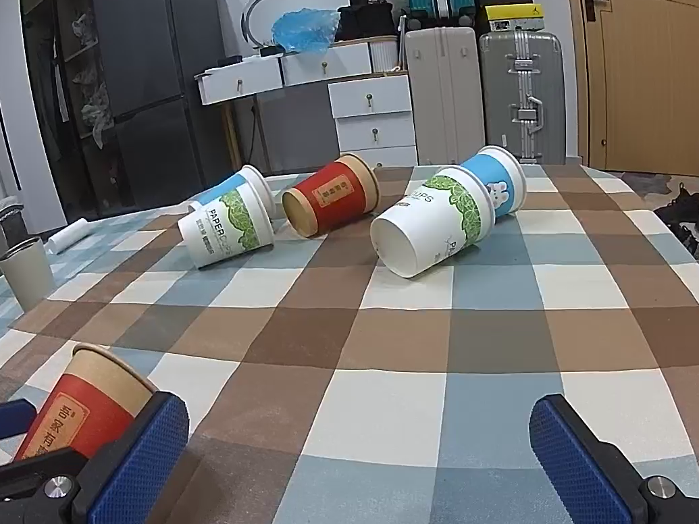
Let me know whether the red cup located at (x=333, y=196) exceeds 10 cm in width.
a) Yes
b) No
b) No
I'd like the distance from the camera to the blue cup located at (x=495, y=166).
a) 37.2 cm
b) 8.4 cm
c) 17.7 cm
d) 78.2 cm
a) 37.2 cm
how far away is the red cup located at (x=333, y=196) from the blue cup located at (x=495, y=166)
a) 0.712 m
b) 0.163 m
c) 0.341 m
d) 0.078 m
b) 0.163 m
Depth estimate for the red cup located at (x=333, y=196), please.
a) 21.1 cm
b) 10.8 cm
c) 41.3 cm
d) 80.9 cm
c) 41.3 cm
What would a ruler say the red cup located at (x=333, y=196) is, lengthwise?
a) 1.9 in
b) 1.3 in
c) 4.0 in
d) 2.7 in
c) 4.0 in
